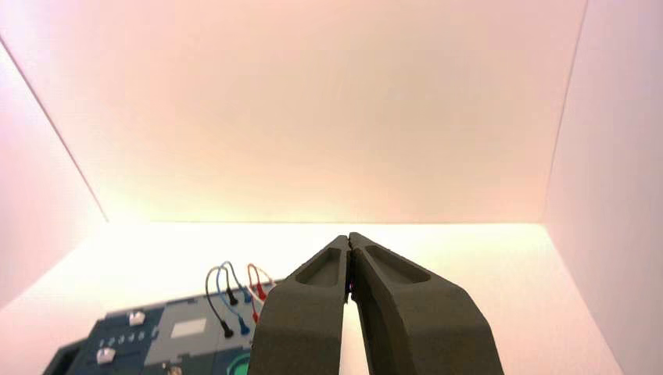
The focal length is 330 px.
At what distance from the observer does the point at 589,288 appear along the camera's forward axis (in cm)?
51.3

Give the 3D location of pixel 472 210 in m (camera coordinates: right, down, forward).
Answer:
(0.303, 0.053, 0.704)

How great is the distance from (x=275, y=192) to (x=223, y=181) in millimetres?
131

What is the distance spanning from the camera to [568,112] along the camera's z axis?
56.2 centimetres

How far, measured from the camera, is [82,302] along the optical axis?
69.0cm

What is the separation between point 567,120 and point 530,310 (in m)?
0.327

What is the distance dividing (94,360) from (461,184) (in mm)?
683

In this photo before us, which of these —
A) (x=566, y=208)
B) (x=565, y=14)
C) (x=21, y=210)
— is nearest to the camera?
(x=565, y=14)

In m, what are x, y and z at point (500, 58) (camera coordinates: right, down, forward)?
(0.285, -0.212, 0.552)

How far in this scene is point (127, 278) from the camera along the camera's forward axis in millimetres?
736

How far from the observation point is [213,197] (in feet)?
2.703

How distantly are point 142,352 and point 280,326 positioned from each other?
1.664 feet

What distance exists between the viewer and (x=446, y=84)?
1.930 ft

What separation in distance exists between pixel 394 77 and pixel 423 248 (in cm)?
34.1

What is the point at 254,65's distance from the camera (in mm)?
635

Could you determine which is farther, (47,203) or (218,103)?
(47,203)

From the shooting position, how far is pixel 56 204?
81.8 cm

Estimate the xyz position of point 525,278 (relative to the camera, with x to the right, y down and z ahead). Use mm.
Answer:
(343, 163, 579)

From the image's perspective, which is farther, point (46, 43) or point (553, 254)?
point (46, 43)

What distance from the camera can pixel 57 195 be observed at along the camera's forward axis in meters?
0.819

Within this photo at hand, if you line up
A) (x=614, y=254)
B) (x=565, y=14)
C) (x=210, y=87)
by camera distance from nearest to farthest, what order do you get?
(x=614, y=254), (x=565, y=14), (x=210, y=87)

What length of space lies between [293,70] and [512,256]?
21.40 inches
